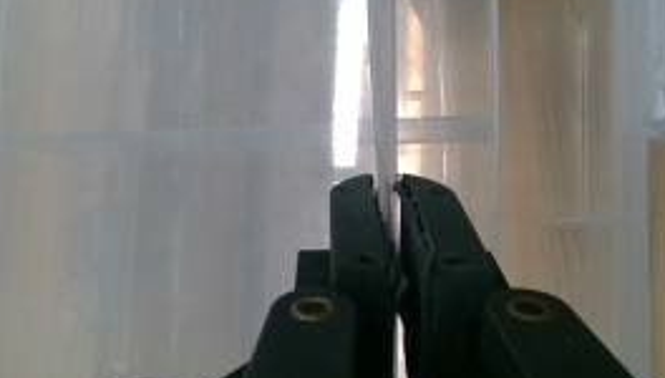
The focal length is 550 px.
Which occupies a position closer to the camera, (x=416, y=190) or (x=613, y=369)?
(x=613, y=369)

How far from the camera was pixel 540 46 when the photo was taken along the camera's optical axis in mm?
265

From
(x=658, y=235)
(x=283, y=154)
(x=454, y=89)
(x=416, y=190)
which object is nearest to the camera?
(x=416, y=190)

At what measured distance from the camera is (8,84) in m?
0.26

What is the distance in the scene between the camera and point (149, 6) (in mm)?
234

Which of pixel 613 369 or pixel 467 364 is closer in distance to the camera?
pixel 613 369

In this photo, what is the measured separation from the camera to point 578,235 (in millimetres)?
253

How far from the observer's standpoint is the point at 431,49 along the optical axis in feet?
0.92

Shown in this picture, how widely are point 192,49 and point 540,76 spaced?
0.16 meters

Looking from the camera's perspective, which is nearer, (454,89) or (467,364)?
(467,364)

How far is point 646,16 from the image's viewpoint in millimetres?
164

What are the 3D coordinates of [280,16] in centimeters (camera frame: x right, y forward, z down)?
(-2.0, 20.9, -6.6)

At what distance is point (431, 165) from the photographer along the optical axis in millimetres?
275

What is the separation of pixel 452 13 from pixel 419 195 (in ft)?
0.65

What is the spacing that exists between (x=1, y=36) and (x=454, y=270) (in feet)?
0.86

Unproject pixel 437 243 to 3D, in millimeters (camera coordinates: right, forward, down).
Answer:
(16, 86, 9)

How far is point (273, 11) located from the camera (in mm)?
211

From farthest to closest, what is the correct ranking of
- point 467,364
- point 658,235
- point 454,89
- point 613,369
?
point 454,89
point 658,235
point 467,364
point 613,369

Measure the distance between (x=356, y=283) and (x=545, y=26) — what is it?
22.9cm

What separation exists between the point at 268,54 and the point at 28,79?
0.13 metres

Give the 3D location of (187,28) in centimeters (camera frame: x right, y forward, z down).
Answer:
(-6.0, 22.6, -6.6)

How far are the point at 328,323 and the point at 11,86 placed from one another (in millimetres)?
248

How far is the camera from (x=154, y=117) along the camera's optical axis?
0.23 m
